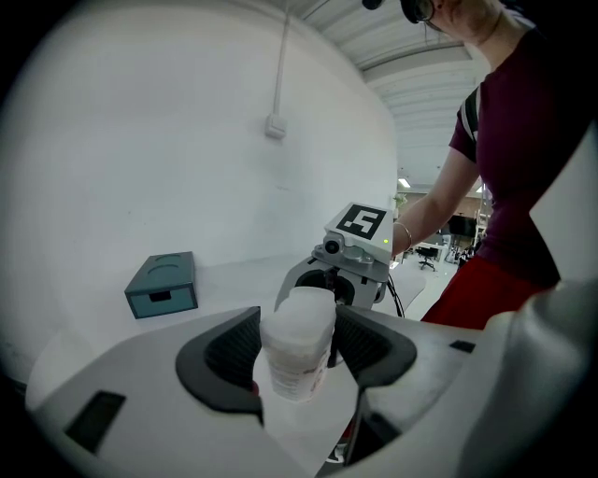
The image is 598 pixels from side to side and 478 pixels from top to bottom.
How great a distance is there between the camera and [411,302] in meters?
0.341

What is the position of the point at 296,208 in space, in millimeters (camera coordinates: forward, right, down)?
(691, -8, -152)

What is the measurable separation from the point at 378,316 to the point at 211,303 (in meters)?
0.345

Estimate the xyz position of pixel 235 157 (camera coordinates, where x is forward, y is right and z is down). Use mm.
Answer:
(462, -234, -308)

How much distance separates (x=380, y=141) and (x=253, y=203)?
1606mm

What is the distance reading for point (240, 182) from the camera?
0.495 m

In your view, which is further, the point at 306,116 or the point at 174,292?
the point at 306,116

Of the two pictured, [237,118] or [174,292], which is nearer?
[174,292]

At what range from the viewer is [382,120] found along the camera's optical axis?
4.130 feet

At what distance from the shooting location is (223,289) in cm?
34.8

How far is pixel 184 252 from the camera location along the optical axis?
407mm

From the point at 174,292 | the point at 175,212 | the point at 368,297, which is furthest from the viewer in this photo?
the point at 175,212

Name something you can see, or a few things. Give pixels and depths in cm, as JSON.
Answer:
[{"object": "small white fitting", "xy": [273, 126], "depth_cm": 48.1}]

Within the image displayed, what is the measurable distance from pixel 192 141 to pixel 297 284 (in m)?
0.557

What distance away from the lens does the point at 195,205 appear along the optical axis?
41.2 centimetres

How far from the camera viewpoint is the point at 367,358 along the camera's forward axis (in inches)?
2.59

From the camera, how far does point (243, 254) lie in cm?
55.6

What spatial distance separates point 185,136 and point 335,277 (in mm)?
599
